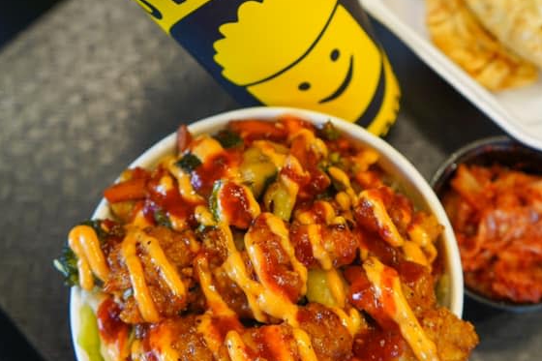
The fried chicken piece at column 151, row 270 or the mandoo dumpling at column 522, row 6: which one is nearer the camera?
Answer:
The fried chicken piece.
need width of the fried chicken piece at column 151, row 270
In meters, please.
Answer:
0.035 m.
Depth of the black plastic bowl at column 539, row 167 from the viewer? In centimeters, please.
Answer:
45.6 cm.
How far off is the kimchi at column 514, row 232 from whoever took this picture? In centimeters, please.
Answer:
43.5 cm.
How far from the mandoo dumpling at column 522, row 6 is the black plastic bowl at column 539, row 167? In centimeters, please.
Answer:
8.7 cm.
